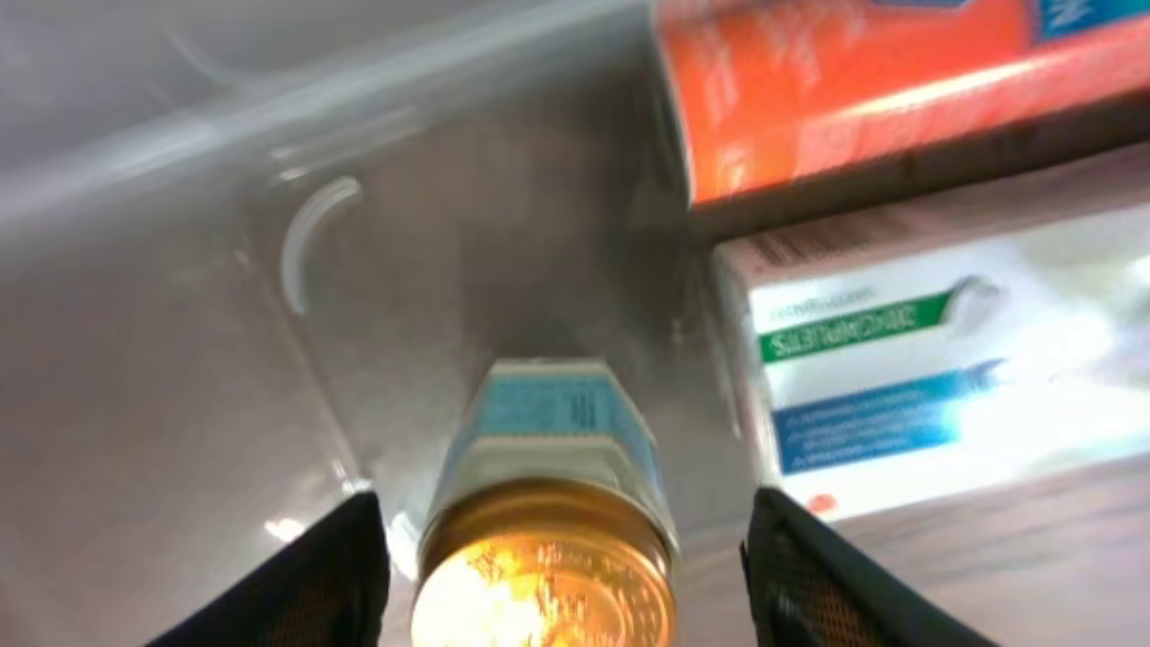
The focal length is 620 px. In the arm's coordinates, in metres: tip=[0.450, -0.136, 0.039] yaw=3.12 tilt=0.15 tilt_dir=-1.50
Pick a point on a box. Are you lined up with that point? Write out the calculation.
Box: pixel (955, 320)
Spot straight below the gripper: (566, 523)
Gap right in the picture ≈ 0.063 m
Gap up in the picture ≈ 0.028 m
Picture right, in the arm's axes = (cos(yaw), sin(yaw)) = (cos(3.12), sin(3.12)) = (-1.000, 0.022)
Picture up, in the arm's axes = (-sin(yaw), cos(yaw)) = (-0.022, -1.000)
Move = gap right × picture right + gap up × picture up = 0.063 × (-1.000, 0.022) + 0.028 × (-0.022, -1.000) = (-0.064, -0.027) m
Target = tip + move = (0.450, -0.136) + (-0.064, -0.027) = (0.386, -0.163) m
Length of the move = √((-0.064)² + (-0.027)²) = 0.069 m
Lined up (within 0.02 m)? 0.069 ≥ 0.02, so no
